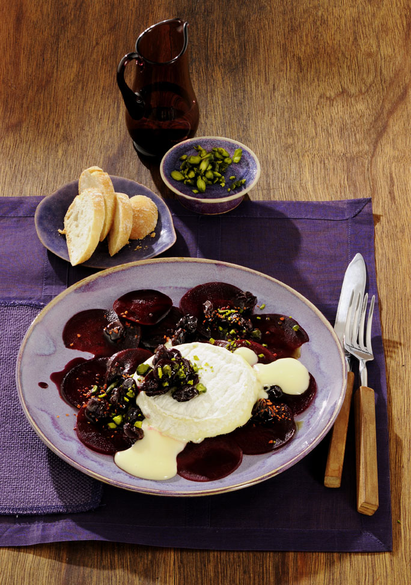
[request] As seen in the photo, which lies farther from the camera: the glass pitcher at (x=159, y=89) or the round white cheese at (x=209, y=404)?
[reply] the glass pitcher
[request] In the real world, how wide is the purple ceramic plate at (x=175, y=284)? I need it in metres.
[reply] about 0.27 m
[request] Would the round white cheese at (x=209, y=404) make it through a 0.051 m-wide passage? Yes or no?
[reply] no
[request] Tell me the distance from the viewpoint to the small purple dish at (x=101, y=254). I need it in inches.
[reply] about 30 in
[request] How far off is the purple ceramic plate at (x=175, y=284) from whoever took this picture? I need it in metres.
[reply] about 0.73 m
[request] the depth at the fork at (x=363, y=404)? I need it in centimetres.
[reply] about 68 cm
